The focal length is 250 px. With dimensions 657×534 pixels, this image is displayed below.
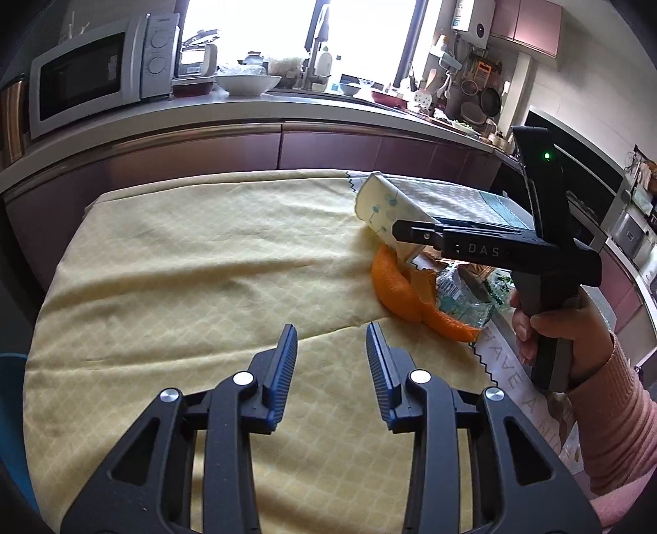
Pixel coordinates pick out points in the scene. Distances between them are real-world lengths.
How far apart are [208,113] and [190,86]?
0.246 meters

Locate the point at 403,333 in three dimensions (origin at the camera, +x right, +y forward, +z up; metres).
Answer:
(0.057, 0.188, -0.053)

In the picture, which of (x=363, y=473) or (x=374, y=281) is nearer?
(x=363, y=473)

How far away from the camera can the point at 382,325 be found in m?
0.190

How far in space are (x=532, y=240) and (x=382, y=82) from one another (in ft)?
5.389

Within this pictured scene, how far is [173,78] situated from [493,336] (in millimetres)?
868

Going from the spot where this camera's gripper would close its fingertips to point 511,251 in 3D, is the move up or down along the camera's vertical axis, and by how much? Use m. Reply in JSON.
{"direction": "up", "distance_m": 0.044}

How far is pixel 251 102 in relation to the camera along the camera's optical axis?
43.4cm

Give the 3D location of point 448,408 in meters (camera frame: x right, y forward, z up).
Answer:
(0.036, 0.062, -0.043)

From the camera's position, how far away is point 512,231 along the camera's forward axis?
5.87 inches

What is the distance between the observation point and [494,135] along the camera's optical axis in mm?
1361

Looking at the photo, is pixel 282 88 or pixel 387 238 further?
pixel 282 88

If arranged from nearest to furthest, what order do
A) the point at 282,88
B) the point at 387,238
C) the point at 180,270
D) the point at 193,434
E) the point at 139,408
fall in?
the point at 193,434
the point at 139,408
the point at 180,270
the point at 387,238
the point at 282,88

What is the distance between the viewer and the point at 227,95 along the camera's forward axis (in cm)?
49.7

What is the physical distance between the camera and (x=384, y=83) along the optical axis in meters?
1.280

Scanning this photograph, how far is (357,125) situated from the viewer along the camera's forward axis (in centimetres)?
62.9

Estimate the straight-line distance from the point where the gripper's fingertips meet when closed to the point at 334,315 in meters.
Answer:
0.057

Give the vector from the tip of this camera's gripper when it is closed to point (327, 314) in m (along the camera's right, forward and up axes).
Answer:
(-0.002, 0.056, -0.001)

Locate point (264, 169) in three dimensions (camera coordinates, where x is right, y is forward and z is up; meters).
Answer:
(-0.160, 0.560, 0.230)

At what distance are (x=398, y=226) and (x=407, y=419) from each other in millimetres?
170

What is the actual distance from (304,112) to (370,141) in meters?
0.251

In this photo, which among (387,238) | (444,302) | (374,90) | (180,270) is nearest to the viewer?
(180,270)

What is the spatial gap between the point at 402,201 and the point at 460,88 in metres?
1.960

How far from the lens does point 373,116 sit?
630mm

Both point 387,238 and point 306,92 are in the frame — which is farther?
point 306,92

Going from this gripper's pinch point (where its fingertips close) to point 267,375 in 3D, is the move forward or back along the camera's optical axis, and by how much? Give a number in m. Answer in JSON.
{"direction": "back", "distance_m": 0.048}

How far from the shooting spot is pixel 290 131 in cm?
53.1
